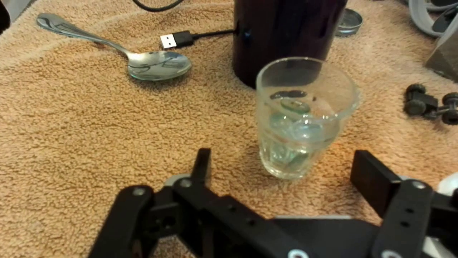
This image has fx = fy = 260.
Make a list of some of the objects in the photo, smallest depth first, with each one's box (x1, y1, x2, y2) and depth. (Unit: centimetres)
- clear drinking glass: [256, 57, 359, 179], 15.8 cm
- dark purple cup: [232, 0, 347, 88], 18.1 cm
- metal spoon: [36, 13, 191, 81], 20.9 cm
- black USB cable: [132, 0, 234, 49], 25.2 cm
- round metal lid: [336, 8, 363, 37], 28.8 cm

